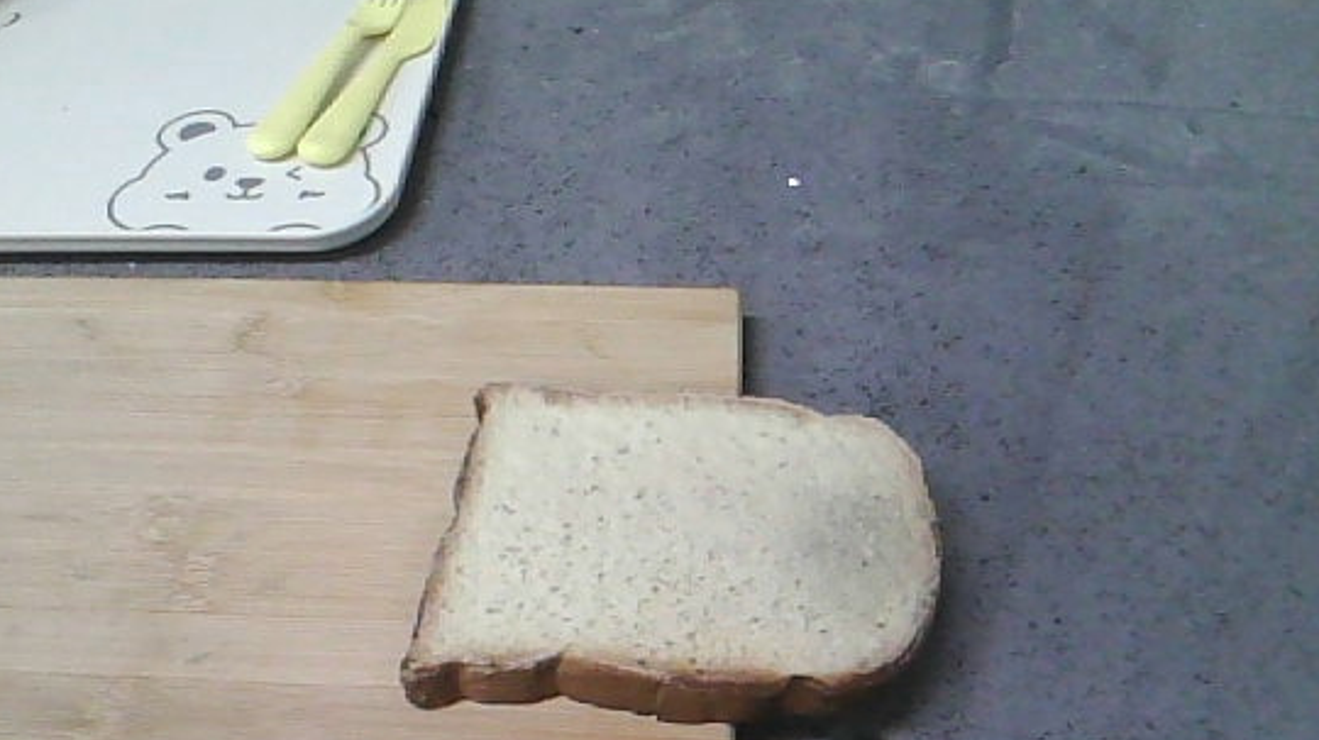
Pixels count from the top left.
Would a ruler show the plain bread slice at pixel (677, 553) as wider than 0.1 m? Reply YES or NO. YES
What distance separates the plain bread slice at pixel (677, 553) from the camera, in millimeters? 334
